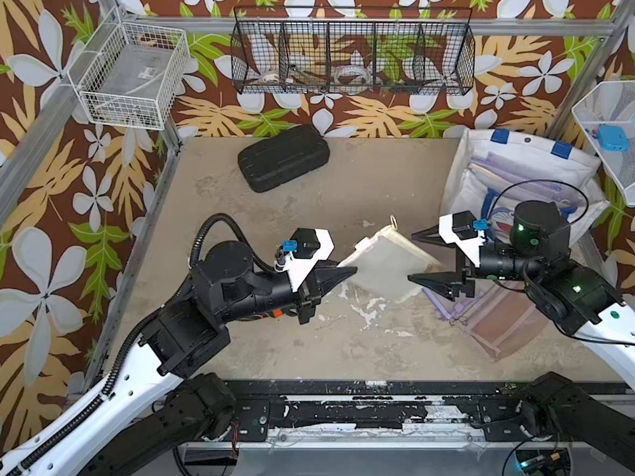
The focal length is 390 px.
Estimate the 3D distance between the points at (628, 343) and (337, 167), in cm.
83.2
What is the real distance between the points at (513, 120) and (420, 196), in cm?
39.3
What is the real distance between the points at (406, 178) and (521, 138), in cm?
33.3
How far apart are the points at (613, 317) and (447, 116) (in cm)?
80.7
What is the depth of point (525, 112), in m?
1.175
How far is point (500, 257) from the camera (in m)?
0.585
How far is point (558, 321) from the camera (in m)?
0.515
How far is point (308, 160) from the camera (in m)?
1.118
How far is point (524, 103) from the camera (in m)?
1.165
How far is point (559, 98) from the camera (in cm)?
114.6
